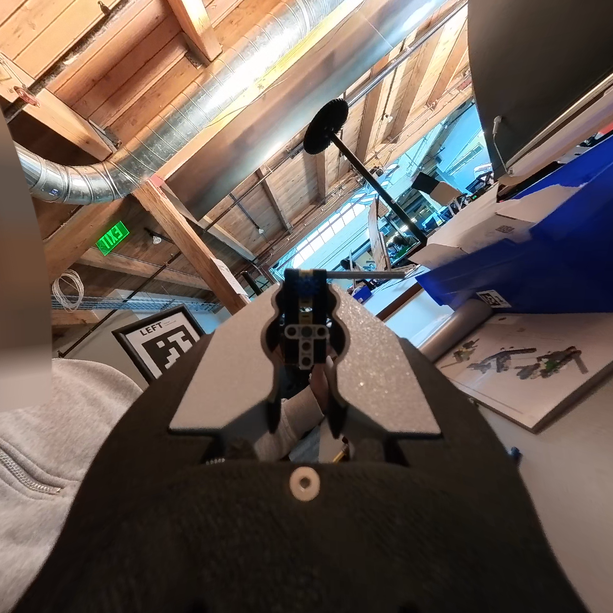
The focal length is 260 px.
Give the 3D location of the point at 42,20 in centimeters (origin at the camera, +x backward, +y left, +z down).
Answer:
(-163.6, 167.6, -181.9)

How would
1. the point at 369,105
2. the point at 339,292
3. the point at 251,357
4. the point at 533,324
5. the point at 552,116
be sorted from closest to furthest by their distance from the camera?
1. the point at 251,357
2. the point at 339,292
3. the point at 533,324
4. the point at 552,116
5. the point at 369,105

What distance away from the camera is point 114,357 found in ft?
12.123

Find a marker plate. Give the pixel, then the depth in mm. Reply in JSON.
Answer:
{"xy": [162, 338], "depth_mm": 848}

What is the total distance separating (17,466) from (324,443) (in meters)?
0.340

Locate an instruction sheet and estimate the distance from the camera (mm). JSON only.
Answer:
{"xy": [517, 365], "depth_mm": 242}

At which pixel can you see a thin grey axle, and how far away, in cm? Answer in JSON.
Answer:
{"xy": [365, 274], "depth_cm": 15.1}

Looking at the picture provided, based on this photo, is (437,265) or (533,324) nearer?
(533,324)

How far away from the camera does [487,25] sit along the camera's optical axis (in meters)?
0.405

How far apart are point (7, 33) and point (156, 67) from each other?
2.988ft

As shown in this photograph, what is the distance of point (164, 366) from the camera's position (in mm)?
812

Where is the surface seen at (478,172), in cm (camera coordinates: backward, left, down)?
(-492.5, -328.7, -257.1)

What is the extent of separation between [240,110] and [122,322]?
11.581ft

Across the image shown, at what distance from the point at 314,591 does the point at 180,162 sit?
3.010m

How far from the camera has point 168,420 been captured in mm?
65

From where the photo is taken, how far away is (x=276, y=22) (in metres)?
1.874

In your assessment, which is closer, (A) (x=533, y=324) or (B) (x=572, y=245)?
(B) (x=572, y=245)

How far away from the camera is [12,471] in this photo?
0.207m

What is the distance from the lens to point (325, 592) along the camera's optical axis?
3.8 centimetres

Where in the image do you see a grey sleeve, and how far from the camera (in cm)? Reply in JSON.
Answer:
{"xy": [49, 431], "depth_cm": 24.8}

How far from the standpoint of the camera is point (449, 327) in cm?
37.1
